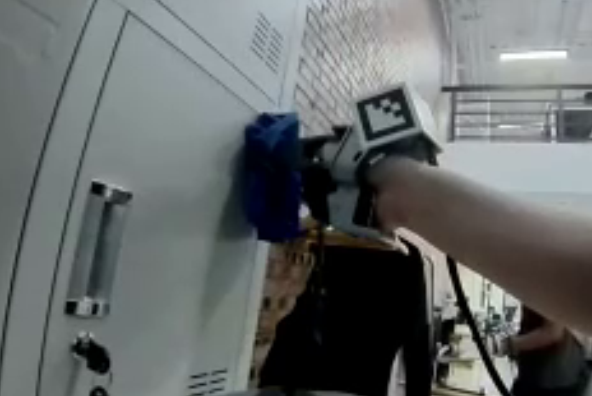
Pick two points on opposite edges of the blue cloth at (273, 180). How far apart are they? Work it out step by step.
Actual size ≈ 15.4 cm
Opposite edges: (273, 116), (273, 241)
Apparent size = 241 − 116 = 125 px
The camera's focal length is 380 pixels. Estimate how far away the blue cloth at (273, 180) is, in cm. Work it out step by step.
Distance from the camera = focal length × actual size / apparent size = 380 × 15.4 / 125 = 46.8 cm
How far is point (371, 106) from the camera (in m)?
0.394
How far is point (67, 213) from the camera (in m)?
0.262
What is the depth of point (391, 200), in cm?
38.5
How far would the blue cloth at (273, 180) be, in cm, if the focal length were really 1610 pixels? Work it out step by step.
Distance from the camera = focal length × actual size / apparent size = 1610 × 15.4 / 125 = 198.4 cm
